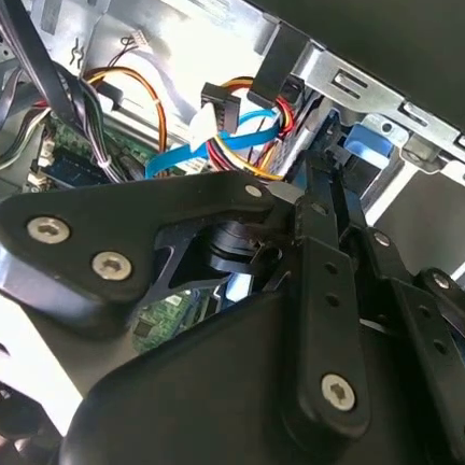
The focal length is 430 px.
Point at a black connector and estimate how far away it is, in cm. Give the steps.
Location: (227, 104)
Endpoints: (220, 87), (220, 130)
Size in the image = 130 - 87 = 43 px
Physical size ≈ 1.7 cm
Distance = focal length * physical size / size in the image = 430 * 1.7 / 43 = 17.0 cm
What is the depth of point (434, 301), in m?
0.099
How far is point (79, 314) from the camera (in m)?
0.065
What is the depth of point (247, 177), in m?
0.117
